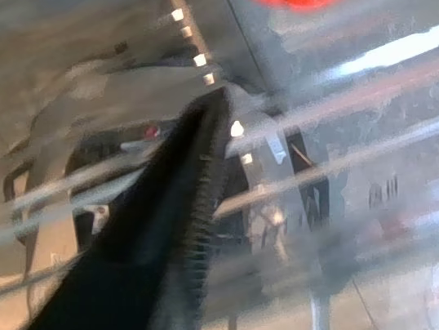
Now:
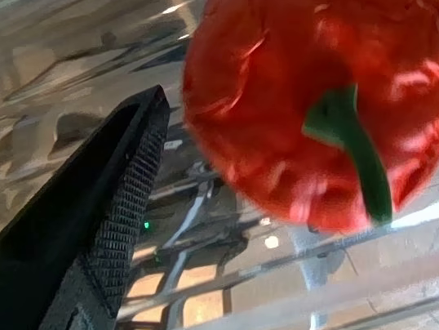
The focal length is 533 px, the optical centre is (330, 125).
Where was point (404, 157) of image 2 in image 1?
out of view
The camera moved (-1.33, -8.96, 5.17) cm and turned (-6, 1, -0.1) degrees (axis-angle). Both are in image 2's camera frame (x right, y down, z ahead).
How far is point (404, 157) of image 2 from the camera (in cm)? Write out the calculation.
In image 1: out of view, so can't triangulate
Estimated depth ≈ 11.8 cm
